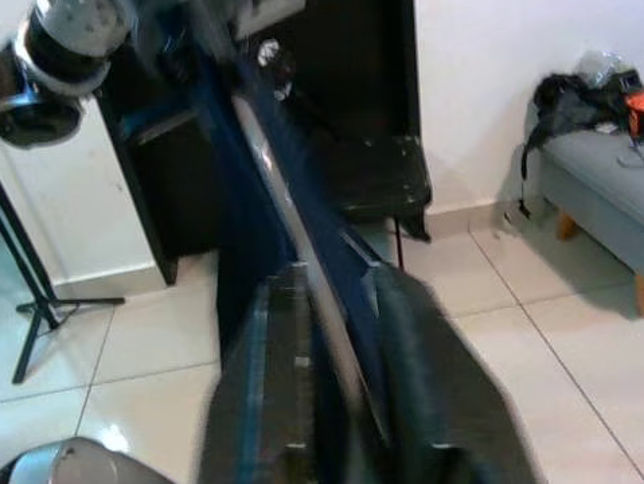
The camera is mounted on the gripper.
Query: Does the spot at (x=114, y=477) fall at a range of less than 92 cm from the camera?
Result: yes
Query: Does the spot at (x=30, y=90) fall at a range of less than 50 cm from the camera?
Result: yes
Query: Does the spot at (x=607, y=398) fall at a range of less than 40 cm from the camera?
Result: no
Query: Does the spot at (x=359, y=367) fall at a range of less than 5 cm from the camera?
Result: no
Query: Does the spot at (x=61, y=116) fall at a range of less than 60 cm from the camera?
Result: yes
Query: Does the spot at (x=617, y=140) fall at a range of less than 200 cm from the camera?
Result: yes
